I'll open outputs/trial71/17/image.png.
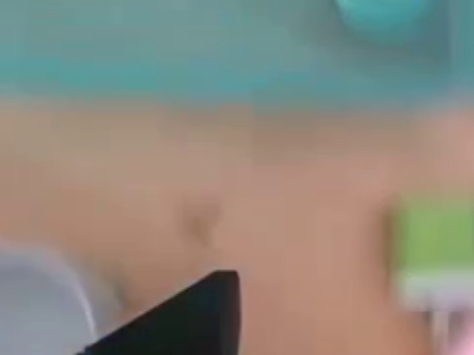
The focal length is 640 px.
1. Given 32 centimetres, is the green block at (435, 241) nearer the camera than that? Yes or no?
yes
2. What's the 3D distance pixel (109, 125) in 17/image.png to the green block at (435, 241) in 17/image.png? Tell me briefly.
Just about 13.8 centimetres.
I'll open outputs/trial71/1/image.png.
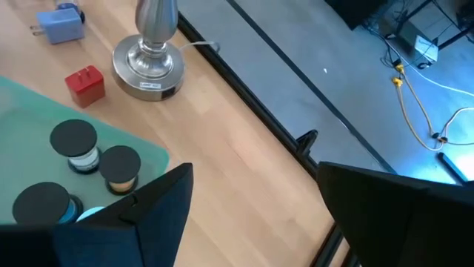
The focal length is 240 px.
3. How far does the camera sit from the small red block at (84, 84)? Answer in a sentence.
It's 35.4 centimetres away.
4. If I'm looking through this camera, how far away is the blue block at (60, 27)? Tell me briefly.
Around 39.0 centimetres.
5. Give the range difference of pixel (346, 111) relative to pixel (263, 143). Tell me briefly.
Approximately 147.4 centimetres.
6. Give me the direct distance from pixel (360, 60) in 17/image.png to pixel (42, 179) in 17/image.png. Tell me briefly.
Around 13.8 centimetres.
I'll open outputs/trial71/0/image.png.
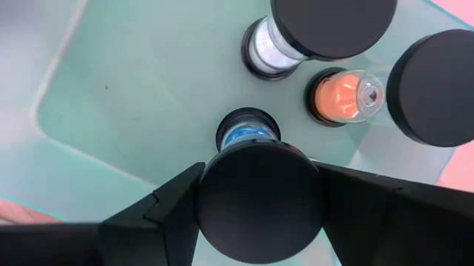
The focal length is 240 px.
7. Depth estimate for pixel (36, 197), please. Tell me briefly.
Around 18.0 centimetres.
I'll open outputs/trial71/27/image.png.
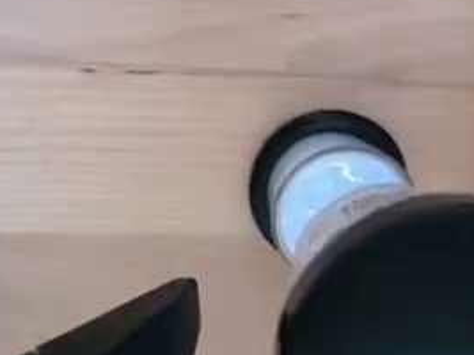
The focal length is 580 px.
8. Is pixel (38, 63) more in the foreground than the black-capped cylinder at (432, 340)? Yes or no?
no
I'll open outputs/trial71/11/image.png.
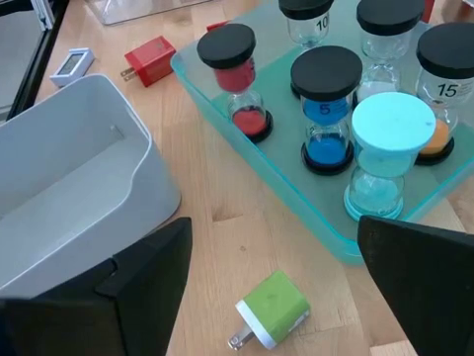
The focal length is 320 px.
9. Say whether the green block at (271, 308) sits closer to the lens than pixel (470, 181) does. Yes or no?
yes
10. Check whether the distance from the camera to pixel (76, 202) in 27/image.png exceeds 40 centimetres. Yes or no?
no
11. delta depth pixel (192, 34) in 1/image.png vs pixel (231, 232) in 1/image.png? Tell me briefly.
by 11.2 centimetres
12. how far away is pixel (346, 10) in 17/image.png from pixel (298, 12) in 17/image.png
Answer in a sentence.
It comes to 2.1 centimetres.
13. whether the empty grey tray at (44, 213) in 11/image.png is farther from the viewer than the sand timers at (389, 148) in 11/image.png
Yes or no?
yes
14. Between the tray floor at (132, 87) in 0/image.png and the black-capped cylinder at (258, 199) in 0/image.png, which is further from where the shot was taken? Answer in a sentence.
My answer is the tray floor.
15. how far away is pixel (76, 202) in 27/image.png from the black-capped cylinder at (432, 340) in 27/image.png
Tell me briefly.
About 11.9 centimetres.
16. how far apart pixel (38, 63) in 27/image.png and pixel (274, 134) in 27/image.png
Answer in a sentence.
I'd say 6.3 centimetres.
